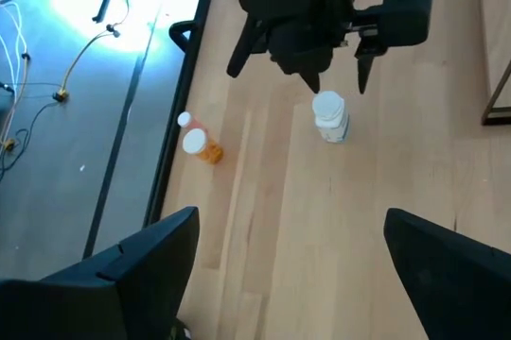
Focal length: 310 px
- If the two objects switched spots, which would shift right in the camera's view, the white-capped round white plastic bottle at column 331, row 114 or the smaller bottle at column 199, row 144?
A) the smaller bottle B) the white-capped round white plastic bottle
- A
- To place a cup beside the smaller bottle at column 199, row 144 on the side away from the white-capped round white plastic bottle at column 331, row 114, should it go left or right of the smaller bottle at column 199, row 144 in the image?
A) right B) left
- B
